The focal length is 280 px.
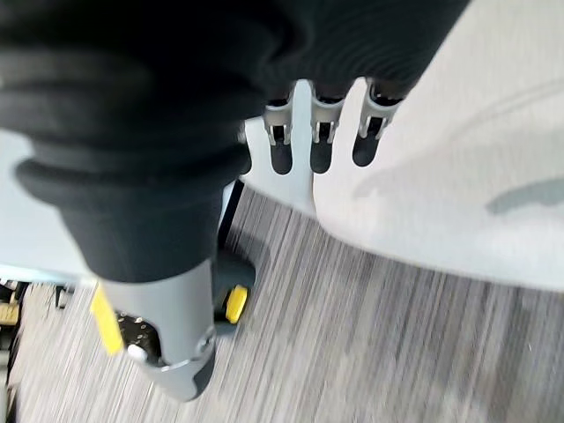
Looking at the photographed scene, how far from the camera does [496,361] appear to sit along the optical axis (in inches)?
19.54

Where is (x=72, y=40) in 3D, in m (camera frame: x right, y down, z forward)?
(-0.027, -0.025, 0.038)

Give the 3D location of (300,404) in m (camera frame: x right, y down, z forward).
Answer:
(0.081, 0.464, 0.721)

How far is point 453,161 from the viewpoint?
285 mm

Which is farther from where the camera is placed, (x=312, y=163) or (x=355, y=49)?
(x=312, y=163)

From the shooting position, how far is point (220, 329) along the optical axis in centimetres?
99.5

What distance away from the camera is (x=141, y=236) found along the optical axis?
0.168 feet

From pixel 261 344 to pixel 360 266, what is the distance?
0.394m

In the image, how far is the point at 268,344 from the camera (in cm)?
84.4

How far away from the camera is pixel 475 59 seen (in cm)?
29.1

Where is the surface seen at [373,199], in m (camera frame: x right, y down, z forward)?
(0.127, -0.030, 0.340)

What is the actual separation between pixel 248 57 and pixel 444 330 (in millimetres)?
673

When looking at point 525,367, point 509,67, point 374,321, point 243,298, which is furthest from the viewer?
point 243,298

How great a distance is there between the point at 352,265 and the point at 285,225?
0.283 meters

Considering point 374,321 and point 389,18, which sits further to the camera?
point 374,321

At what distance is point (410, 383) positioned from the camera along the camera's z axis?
0.577 m

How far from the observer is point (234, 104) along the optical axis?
0.182ft

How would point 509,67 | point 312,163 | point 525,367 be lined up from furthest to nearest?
1. point 525,367
2. point 509,67
3. point 312,163

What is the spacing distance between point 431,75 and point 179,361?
15.22 inches

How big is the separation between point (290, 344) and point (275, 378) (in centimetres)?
10.6

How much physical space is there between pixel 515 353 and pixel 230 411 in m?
0.755

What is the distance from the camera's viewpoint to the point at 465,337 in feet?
1.768

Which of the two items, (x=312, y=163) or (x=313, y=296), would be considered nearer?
(x=312, y=163)
